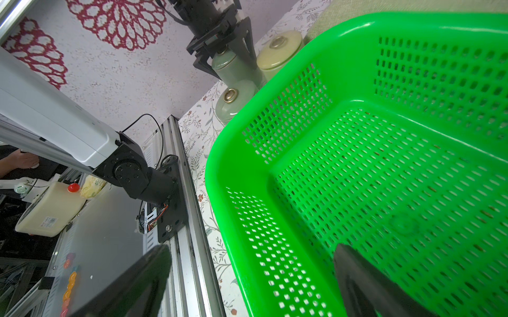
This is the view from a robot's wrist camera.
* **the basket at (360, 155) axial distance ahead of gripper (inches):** 6
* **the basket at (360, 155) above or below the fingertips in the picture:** above
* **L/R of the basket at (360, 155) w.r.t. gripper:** right
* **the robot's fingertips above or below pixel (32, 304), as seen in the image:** above
